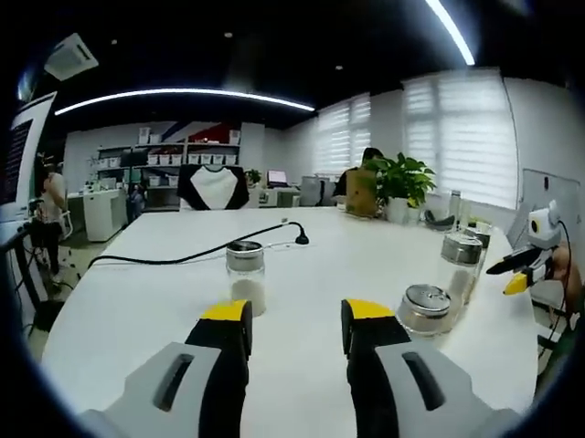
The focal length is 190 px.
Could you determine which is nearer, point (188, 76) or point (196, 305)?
point (196, 305)

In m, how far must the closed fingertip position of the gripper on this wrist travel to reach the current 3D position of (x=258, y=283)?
0.097

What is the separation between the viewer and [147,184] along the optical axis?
3.516 meters

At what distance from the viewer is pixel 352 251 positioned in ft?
1.554

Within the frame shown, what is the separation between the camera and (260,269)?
0.689ft

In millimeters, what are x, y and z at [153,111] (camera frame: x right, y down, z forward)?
(-3597, -2601, 3194)

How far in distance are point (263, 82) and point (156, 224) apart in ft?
11.802

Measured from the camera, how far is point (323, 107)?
3.745 meters

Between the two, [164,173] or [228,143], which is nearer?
[164,173]

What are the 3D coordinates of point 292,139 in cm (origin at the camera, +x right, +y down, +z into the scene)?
(-15.9, -214.6, 501.7)

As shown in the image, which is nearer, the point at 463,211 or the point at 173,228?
the point at 173,228

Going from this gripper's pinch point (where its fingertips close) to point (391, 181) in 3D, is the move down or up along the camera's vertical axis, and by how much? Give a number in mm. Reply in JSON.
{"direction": "up", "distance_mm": 226}

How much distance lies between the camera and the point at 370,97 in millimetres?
2662

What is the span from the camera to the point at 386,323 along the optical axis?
2.75 inches

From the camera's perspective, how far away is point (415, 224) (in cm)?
84.8

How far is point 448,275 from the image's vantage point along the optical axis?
0.534ft

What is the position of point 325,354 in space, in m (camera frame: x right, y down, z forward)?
(0.028, 0.140, 0.158)

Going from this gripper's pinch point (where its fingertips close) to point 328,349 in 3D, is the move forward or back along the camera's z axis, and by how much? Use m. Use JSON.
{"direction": "forward", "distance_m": 0.042}

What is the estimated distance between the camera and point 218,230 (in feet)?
1.893

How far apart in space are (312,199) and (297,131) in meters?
3.069

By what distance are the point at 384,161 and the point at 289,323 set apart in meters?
0.921

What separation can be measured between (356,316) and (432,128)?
2783mm

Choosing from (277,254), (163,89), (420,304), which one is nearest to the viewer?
(420,304)

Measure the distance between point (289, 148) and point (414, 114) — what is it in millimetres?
3689

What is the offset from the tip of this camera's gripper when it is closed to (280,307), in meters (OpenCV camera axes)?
(-0.022, 0.071, 0.115)

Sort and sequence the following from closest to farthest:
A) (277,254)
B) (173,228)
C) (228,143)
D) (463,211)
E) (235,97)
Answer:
(277,254) < (173,228) < (463,211) < (235,97) < (228,143)

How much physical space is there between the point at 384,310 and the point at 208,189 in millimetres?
1158
